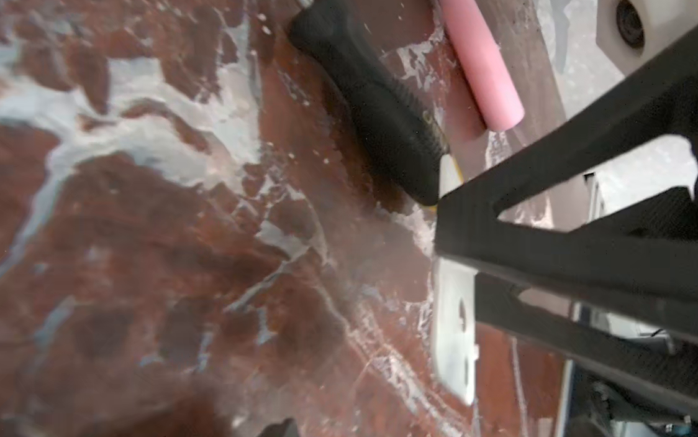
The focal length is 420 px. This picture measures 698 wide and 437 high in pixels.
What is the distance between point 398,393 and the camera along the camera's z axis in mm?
154

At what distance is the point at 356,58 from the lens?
138mm

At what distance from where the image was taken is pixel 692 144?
7.8cm

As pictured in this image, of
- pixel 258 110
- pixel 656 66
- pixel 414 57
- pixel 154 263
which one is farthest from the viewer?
pixel 414 57

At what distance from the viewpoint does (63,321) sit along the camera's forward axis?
8.9cm

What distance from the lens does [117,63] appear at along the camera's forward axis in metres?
0.103

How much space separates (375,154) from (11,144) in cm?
9.8

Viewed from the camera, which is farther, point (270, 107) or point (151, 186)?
point (270, 107)

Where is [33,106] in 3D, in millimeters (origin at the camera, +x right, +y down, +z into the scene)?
(-57, -20, 91)

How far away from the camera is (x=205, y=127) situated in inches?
4.57

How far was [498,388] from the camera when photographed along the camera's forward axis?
21.3 centimetres

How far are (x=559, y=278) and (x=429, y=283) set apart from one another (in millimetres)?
104

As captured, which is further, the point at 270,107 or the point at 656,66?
the point at 270,107

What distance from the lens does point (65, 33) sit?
0.318 feet

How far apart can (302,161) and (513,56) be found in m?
0.280

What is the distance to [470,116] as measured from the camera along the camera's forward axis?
0.810 ft

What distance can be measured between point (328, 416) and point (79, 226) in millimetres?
78

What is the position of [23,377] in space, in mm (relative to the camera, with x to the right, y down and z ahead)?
(-53, 25, 83)

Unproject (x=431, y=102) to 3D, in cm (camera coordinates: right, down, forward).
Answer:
(4.3, -5.6, 21.1)

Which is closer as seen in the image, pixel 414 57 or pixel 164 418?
pixel 164 418

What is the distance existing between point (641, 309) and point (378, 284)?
97mm

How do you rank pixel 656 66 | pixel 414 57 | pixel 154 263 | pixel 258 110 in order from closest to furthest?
1. pixel 656 66
2. pixel 154 263
3. pixel 258 110
4. pixel 414 57

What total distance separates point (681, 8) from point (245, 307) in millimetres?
154
